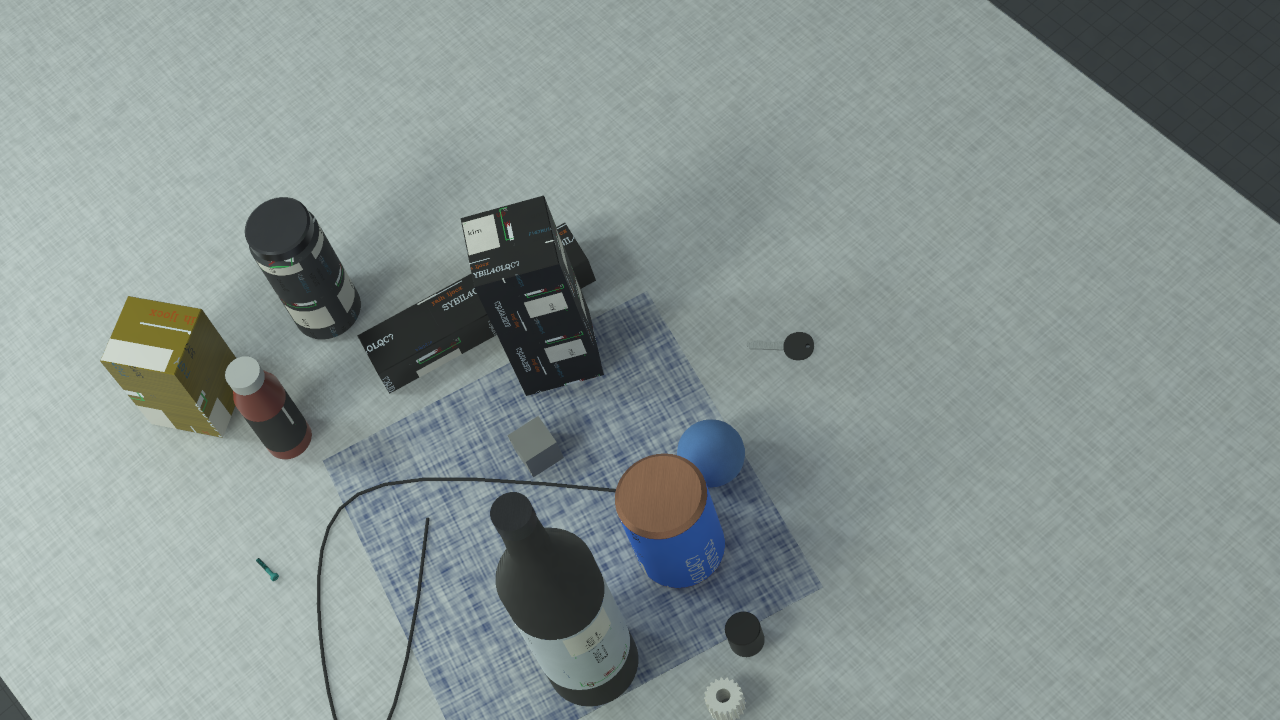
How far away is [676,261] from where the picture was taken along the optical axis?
1.98m

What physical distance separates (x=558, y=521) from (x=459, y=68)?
492 mm

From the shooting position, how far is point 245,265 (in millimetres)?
2054

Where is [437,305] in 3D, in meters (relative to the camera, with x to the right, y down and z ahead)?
(-0.178, -0.048, 1.951)

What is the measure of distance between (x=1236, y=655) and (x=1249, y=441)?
0.607 feet

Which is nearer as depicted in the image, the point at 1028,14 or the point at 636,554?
the point at 636,554

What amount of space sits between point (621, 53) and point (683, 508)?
542 mm

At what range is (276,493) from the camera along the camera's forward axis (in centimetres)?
193.4

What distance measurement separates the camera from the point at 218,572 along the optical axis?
6.259 ft

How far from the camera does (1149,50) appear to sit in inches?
121.55

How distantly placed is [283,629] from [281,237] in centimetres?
33.1

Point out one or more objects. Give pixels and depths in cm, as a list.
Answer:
- ball (713, 450): 182.0 cm
- key (789, 346): 191.2 cm

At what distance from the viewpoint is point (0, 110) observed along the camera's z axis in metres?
2.19

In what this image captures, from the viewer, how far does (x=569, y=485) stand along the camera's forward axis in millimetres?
1885

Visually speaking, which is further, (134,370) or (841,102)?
(841,102)

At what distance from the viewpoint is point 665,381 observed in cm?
192.0

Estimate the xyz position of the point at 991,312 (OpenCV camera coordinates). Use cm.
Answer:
(30.0, -4.1, 189.7)
